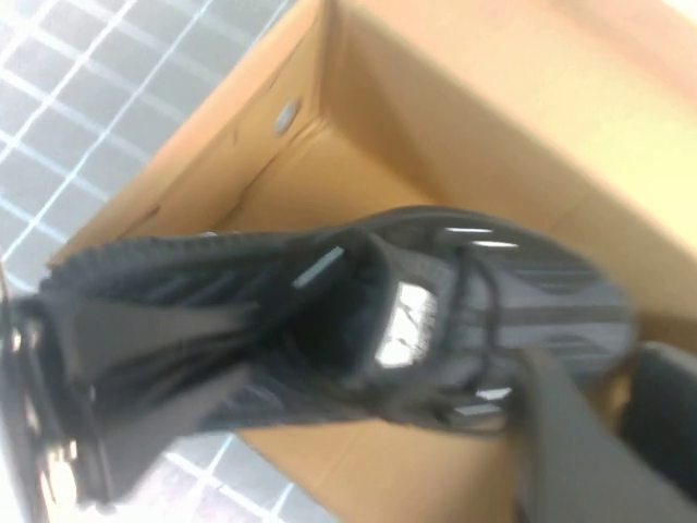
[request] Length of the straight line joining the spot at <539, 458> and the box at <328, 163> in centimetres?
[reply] 39.6
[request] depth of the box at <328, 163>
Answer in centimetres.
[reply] 48.1
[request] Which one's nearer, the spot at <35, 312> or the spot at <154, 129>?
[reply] spot at <35, 312>
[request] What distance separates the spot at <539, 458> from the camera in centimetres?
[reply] 10.2
